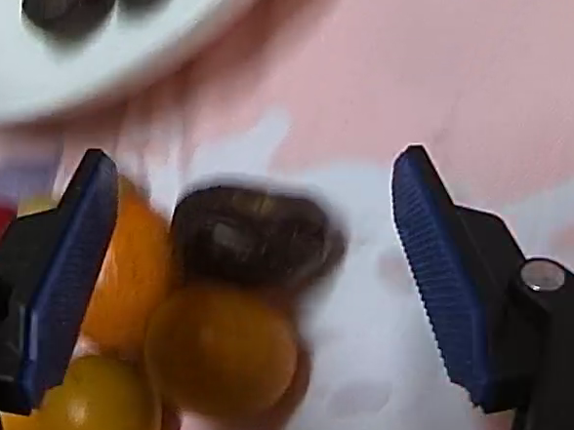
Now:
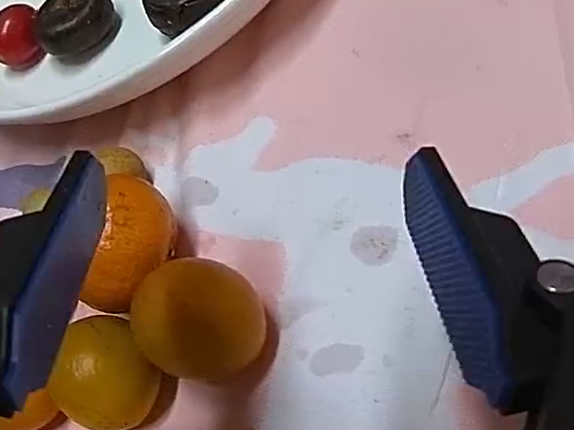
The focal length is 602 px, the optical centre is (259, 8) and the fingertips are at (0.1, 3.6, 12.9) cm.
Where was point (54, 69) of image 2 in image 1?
[48, 56]
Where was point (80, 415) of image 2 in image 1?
out of view
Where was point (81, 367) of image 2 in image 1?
[78, 411]
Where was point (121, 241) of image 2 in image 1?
[124, 259]
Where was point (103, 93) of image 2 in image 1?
[98, 87]
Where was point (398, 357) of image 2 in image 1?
[427, 398]
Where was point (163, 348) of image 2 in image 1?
[175, 377]
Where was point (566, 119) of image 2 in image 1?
out of view
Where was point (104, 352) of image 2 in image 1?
[105, 392]
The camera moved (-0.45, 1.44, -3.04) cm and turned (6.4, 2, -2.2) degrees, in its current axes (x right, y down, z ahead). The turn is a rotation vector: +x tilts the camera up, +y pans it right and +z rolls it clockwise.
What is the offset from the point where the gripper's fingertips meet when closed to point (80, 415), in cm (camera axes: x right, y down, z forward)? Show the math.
Same point in image 1: out of view, so can't triangulate
Depth: about 13.9 cm
Right of the camera: about -5.2 cm
Down from the camera: about 11.8 cm
Offset = (right, down, depth) - fingertips = (-5.2, 11.8, 13.9) - (0.1, 3.6, 12.9) = (-5.3, 8.2, 1.0) cm
Is that point where the fingertips would close? no
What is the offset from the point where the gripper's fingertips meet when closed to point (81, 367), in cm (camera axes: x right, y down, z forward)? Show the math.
Same point in image 1: (78, 411)
Lens distortion: too large to triangulate
Depth: about 14.2 cm
Right of the camera: about -5.0 cm
Down from the camera: about 10.1 cm
Offset = (right, down, depth) - fingertips = (-5.0, 10.1, 14.2) - (0.1, 3.6, 12.9) = (-5.1, 6.5, 1.3) cm
Is that point where the fingertips would close? no
